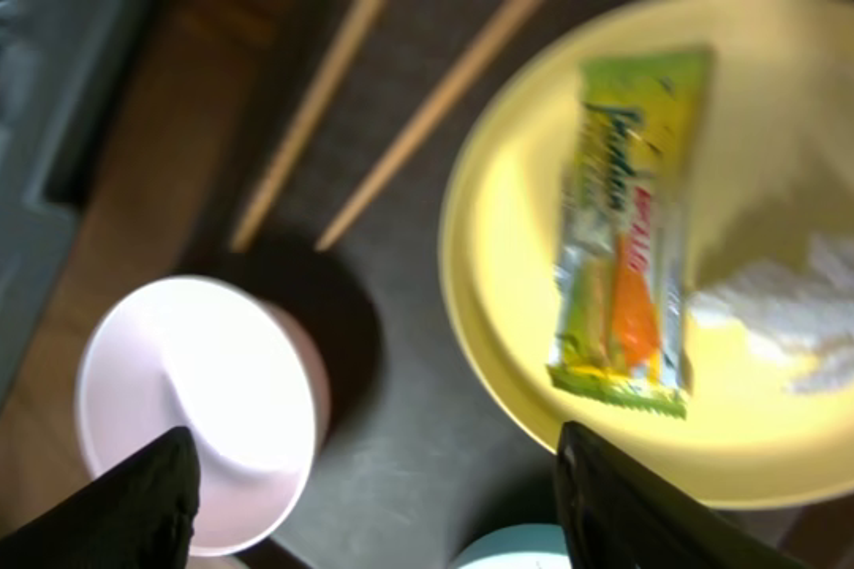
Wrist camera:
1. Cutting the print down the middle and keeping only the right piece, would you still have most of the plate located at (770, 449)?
yes
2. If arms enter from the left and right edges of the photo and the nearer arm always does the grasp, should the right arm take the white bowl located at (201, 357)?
no
